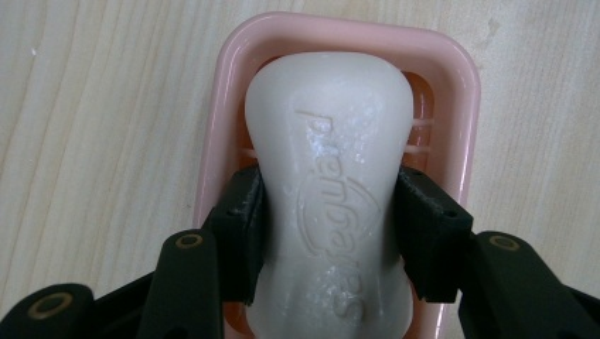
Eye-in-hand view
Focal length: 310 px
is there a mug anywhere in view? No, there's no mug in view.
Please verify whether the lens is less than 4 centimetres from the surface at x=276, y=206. No.
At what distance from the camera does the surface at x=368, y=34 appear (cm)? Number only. 10.0
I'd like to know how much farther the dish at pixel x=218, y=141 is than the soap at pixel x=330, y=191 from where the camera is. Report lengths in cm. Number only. 3.0
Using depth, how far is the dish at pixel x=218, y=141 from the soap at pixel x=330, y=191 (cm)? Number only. 4.8
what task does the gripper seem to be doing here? Picking up or placing a bar of soap
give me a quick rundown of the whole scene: A white bar of soap with raised lettering sits in a pink dish on a light wood-grain surface. Two black gripper fingers come in from the bottom of the frame, one on each side of the bar's narrow middle.
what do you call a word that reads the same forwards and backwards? A palindrome
